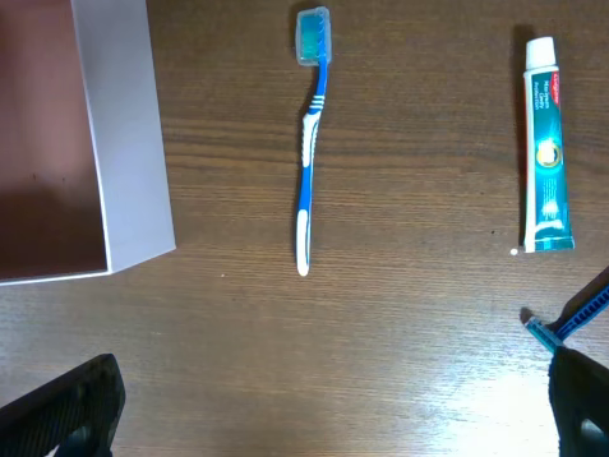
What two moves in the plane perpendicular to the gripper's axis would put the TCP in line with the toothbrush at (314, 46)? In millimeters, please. 6 mm to the left / 65 mm up
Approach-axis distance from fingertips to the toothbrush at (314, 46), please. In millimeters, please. 243 mm
